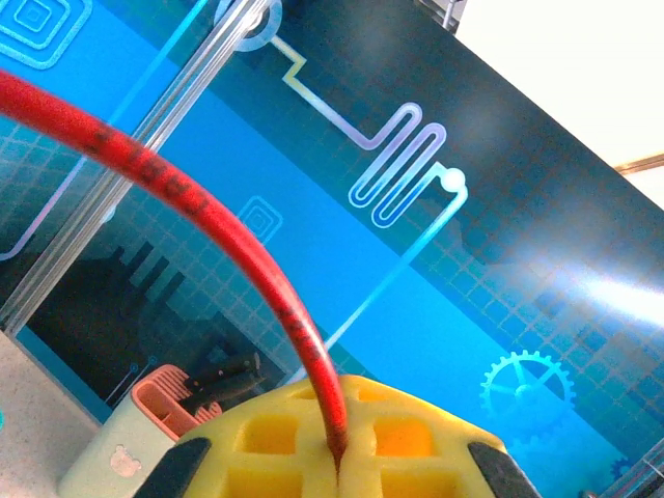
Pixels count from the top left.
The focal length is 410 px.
Input: How far into the scene is the surface at (603, 177), counting from the camera? (Unit: inches) Reply in plain English.
Output: Depth: 25.4 inches.
Input: How far into the scene is the surface at (635, 429), counting from the camera? (Unit: inches) Reply in plain English.
Output: Depth: 26.1 inches.
Input: How far into the scene is the surface at (581, 258), counting from the camera? (Unit: inches) Reply in plain English.
Output: Depth: 25.9 inches.
Input: How far into the scene is the surface at (517, 460), counting from the camera? (Unit: inches) Reply in plain English.
Output: Depth: 27.4 inches.
